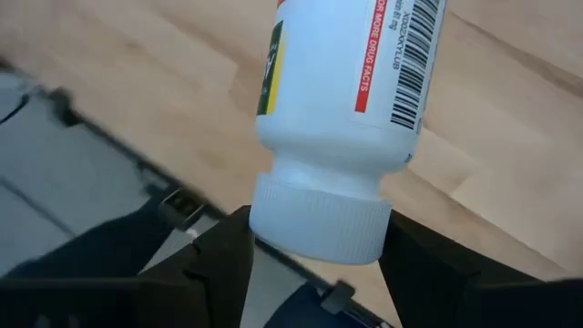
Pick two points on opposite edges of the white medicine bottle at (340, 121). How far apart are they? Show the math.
True size ≈ 4.9 cm
Opposite edges: (259, 105), (418, 137)
Size in the image = √((418 - 259)² + (137 - 105)²) = 162 px
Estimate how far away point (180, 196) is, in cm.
40.8
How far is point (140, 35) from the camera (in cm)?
36.3
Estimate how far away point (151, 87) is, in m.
0.387
